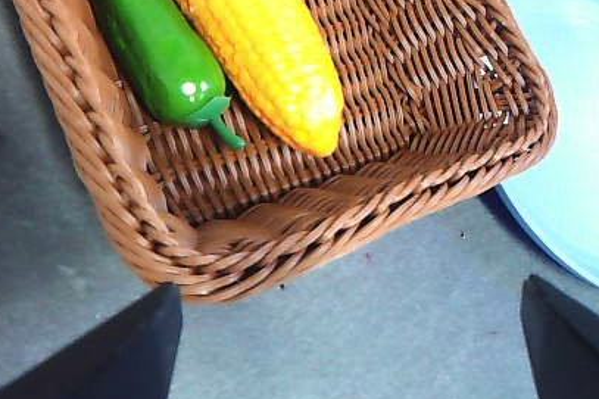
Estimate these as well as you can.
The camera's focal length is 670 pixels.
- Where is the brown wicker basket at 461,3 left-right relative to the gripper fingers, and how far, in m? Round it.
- Looks like 0.05 meters right.
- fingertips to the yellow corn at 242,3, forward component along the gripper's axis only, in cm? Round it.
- The yellow corn at 242,3: 17 centimeters.
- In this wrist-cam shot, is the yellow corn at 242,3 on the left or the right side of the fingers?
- Easy: left.
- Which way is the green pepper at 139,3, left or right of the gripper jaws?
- Left!
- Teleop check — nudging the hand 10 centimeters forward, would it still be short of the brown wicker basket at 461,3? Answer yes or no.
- yes
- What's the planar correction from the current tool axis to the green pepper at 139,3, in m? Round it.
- The gripper should go 0.09 meters left and 0.03 meters up.
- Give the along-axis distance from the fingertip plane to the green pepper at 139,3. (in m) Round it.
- 0.17 meters.
